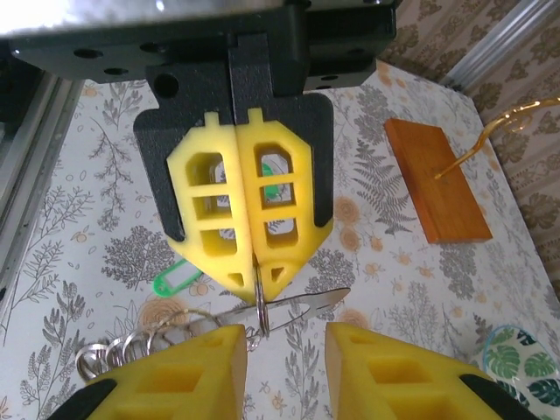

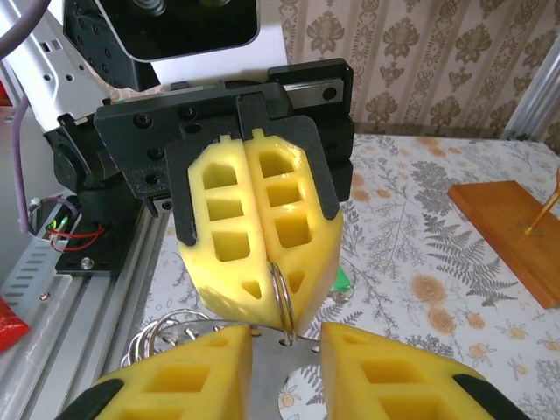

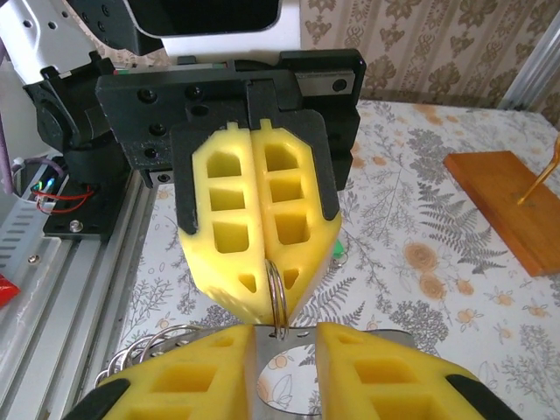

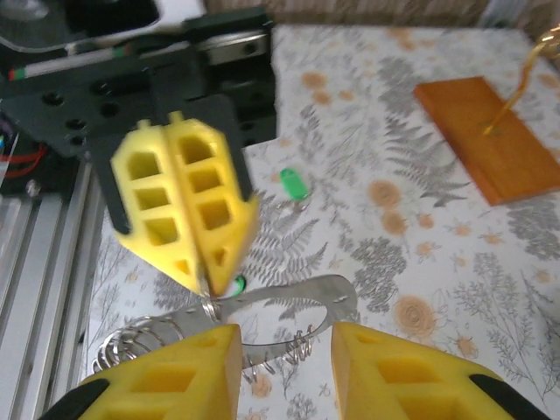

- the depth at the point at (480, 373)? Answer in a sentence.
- From where the picture was taken, the point at (480, 373) is about 2.5 inches away.
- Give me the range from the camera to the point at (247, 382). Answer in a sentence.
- In this image, the depth of the point at (247, 382) is roughly 11.6 inches.
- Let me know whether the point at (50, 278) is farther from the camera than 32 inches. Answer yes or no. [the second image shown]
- no
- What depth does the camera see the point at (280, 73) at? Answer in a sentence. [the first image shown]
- Seen from the camera, the point at (280, 73) lies at a depth of 3.5 inches.
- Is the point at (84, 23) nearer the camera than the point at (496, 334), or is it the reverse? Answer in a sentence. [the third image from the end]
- Between the point at (84, 23) and the point at (496, 334), the lens is nearest to the point at (84, 23).
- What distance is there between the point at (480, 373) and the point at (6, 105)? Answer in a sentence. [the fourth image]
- The vector from the point at (480, 373) to the point at (6, 105) has a length of 6.1 inches.
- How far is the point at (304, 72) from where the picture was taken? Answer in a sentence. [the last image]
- Measured from the camera, the point at (304, 72) is 20.6 inches away.
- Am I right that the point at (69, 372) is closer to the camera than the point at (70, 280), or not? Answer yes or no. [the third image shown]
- yes
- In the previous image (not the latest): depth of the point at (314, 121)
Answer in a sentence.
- The picture puts the point at (314, 121) at a depth of 4.6 inches.
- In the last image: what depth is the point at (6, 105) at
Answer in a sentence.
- The point at (6, 105) has a depth from the camera of 4.5 inches.
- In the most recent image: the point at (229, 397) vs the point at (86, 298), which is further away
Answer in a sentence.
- Comparing the point at (229, 397) with the point at (86, 298), the object at greater depth is the point at (86, 298).
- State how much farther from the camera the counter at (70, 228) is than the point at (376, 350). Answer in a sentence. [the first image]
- The distance from the camera to the counter at (70, 228) exceeds that to the point at (376, 350) by 8.8 inches.
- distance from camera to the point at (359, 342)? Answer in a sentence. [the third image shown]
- Along the camera's viewing axis, the point at (359, 342) is 3.0 inches out.
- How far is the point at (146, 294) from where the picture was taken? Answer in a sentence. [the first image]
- The estimated depth of the point at (146, 294) from the camera is 11.7 inches.
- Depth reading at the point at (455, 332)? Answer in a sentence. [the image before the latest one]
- The z-distance from the camera to the point at (455, 332) is 13.6 inches.
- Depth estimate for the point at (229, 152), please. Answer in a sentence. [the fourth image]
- The distance between the camera and the point at (229, 152) comes out to 4.8 inches.
